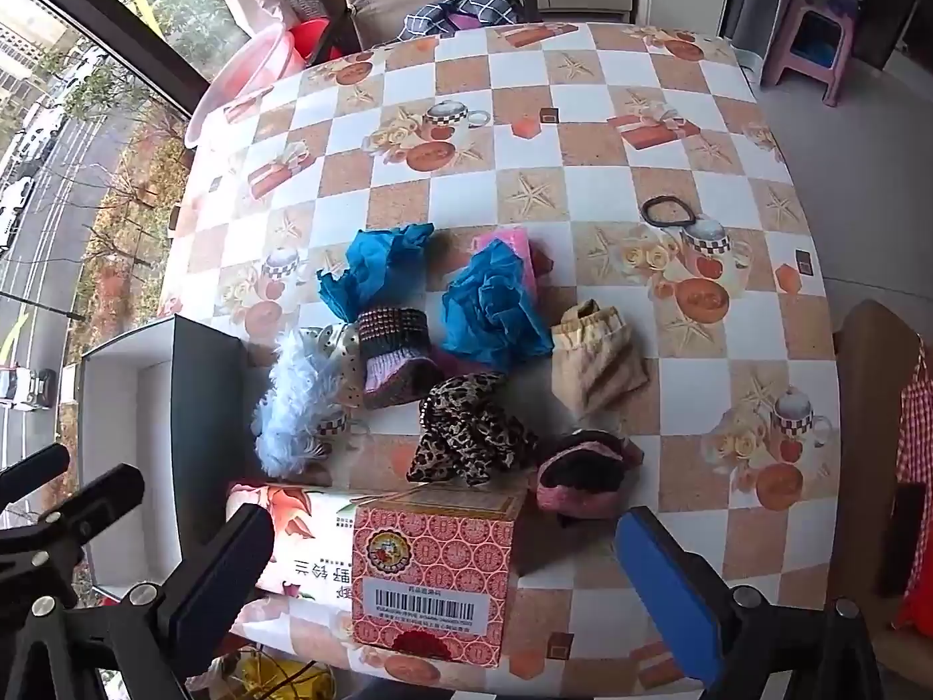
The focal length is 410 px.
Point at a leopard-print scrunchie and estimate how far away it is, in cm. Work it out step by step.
Location: (469, 437)
Opposite edges: (422, 425), (532, 432)
Size in the image = sqrt((532 - 422)**2 + (432 - 425)**2) = 110 px
Physical size ~ 8.0 cm
Depth = focal length * physical size / size in the image = 410 * 8.0 / 110 = 29.8 cm
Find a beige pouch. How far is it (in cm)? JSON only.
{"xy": [596, 355], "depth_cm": 28.0}
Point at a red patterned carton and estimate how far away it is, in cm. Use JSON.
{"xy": [432, 549], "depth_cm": 18.0}
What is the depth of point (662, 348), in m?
0.303
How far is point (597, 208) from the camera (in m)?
0.331
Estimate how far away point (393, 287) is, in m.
0.370
